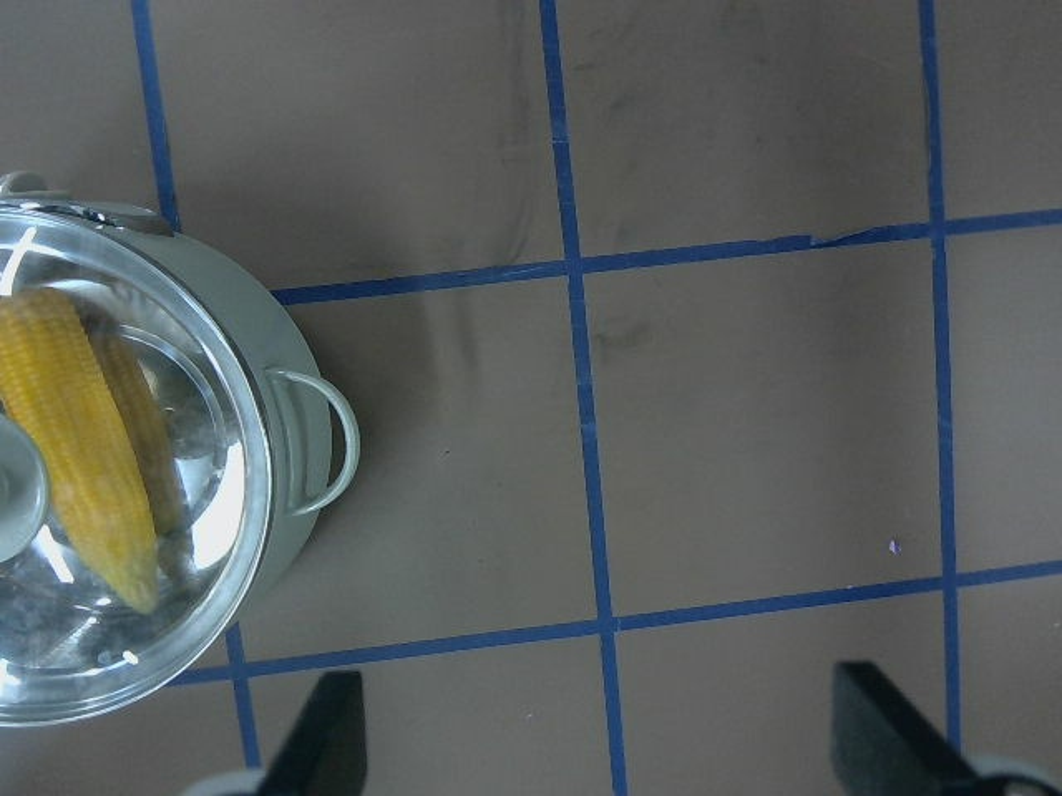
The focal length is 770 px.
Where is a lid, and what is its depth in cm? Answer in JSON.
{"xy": [130, 407], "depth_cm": 41.8}
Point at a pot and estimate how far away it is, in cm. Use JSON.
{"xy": [241, 402], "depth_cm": 35.1}
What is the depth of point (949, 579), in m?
0.525
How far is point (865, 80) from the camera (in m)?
0.482
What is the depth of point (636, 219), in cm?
48.4
